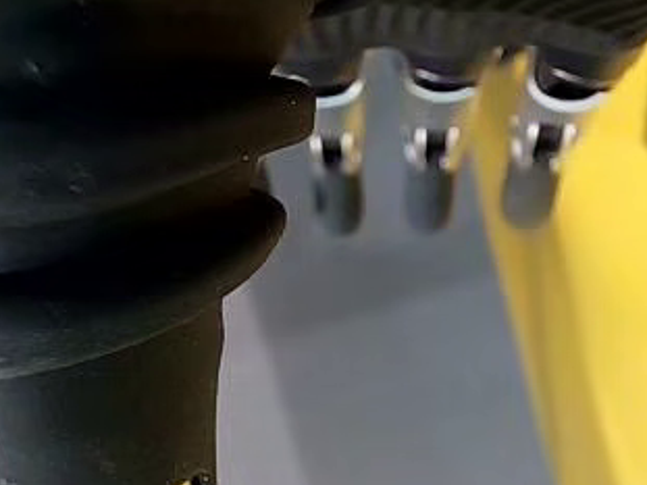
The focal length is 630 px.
**distance from camera to point column 7, row 398? I need it in inches. Digits only.**
2.5

**Let me know whether point column 138, row 394 is farther from the camera than 1 inch. Answer yes or no.**
yes

**Work out how far point column 319, row 36 is from the camera's viewpoint. I need it in inches. Digits only.**
3.7

**Report the depth value at point column 169, row 458. I need it in inches. Digits only.**
3.0

**Camera-to-point column 96, row 323 range? I need it in inches. Digits only.**
2.3

